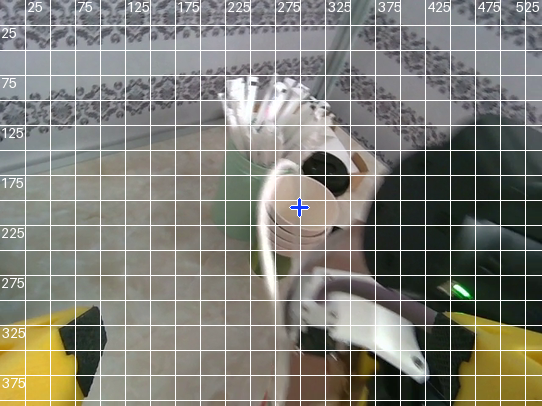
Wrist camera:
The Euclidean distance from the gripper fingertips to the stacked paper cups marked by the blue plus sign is 0.348 m.
